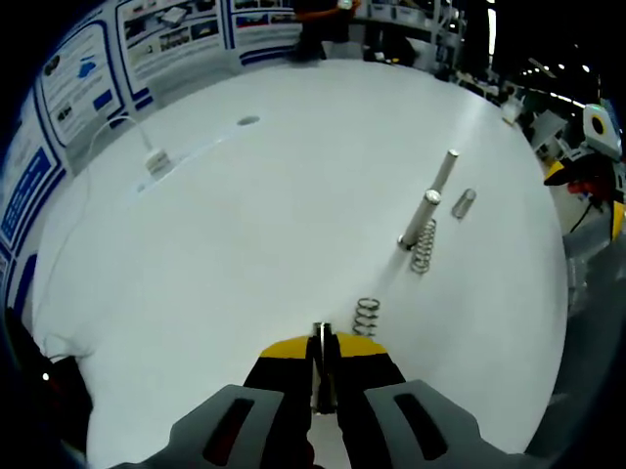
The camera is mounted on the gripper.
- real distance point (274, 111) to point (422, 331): 15.6in
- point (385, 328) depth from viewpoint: 5.0in
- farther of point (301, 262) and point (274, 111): point (274, 111)
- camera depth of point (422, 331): 4.9in
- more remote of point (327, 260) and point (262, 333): point (327, 260)
